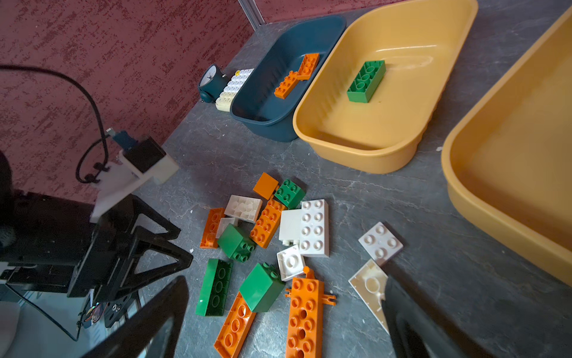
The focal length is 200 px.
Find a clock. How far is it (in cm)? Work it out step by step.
Position in the image: (213, 81)
Edges: (201, 98), (221, 71)
Size in pixels = √((221 - 201)² + (98 - 71)²) = 34 px
Physical size ≈ 9.1 cm
Depth = focal length · physical size / size in pixels = 200 · 9.1 / 34 = 53.5 cm
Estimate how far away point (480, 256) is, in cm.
18.0
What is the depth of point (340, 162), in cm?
27.6
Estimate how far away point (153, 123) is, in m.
0.646
